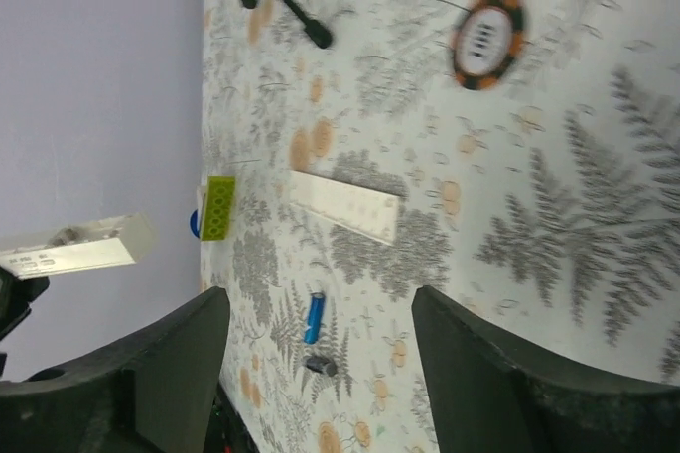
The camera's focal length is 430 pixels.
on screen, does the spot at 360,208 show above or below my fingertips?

above

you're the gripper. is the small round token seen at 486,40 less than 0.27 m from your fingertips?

yep

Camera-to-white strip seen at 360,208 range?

~0.279 m

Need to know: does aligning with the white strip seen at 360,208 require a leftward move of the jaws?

nope

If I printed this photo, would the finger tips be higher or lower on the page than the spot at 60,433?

higher

